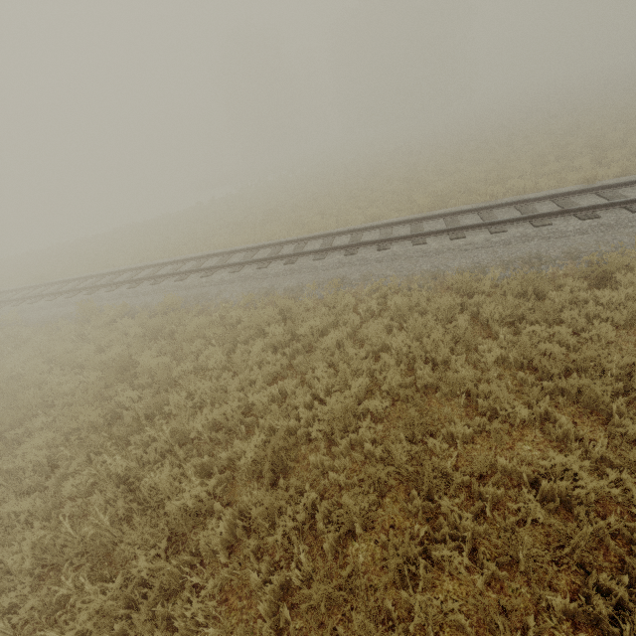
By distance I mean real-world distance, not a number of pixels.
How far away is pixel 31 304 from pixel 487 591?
1949 centimetres

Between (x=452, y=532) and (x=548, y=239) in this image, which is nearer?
(x=452, y=532)

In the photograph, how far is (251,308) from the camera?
972 cm

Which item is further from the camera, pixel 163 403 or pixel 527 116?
pixel 527 116

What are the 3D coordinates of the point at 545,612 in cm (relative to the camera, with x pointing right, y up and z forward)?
(226, -293, 316)

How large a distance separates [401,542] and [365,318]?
5.17 meters

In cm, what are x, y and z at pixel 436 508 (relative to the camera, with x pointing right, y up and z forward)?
(156, -250, 418)

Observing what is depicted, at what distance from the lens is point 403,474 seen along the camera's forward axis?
427 centimetres

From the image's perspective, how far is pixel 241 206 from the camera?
25.4 m

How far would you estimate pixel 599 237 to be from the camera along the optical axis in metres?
7.83

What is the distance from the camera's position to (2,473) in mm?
5969

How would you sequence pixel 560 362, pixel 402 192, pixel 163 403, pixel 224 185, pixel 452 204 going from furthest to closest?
pixel 224 185 → pixel 402 192 → pixel 452 204 → pixel 163 403 → pixel 560 362

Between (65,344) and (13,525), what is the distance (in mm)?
6898

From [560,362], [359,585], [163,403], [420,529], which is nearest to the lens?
[359,585]

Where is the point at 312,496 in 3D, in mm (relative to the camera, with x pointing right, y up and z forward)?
(-73, -2391, 4262)

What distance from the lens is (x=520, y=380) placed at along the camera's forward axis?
17.9 feet

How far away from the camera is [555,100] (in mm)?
31922

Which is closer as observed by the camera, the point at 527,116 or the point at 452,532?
the point at 452,532

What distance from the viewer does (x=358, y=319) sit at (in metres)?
7.77

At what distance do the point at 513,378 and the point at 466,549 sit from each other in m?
3.12

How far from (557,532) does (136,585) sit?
510 centimetres

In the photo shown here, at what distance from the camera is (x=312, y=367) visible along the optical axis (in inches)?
275
